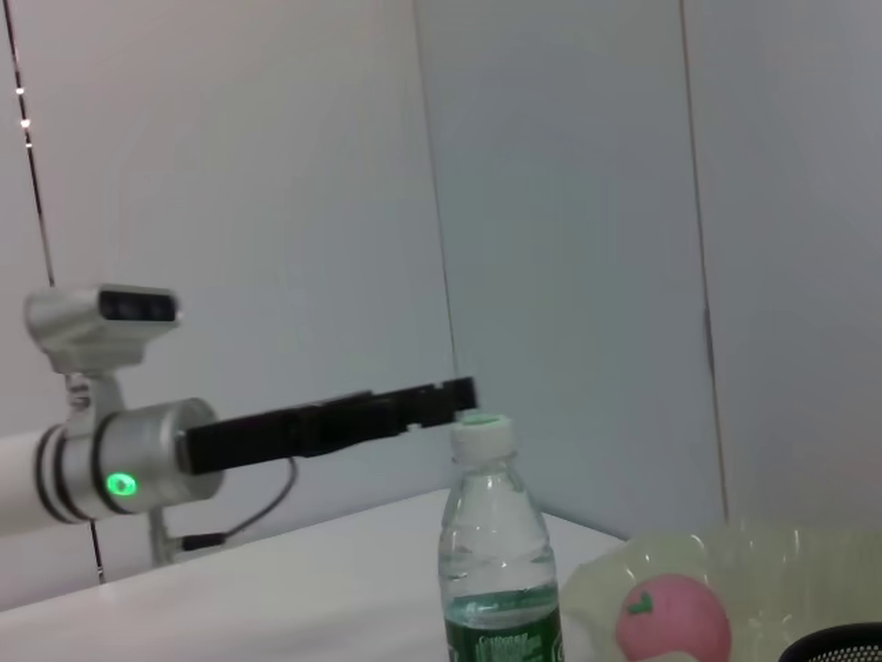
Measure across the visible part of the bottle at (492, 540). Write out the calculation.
Physical size ≈ 5.5 cm
Endpoints: (440, 545), (547, 535)
Size in pixels = √((547 − 440)² + (545 − 535)²) = 107 px
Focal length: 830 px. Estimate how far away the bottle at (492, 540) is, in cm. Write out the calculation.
Distance = focal length × physical size / size in pixels = 830 × 5.5 / 107 = 42.7 cm
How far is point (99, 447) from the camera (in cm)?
45.8
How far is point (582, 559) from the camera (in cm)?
69.8
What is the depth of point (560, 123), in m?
0.724
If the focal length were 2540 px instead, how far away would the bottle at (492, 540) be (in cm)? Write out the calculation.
Distance = focal length × physical size / size in pixels = 2540 × 5.5 / 107 = 130.6 cm
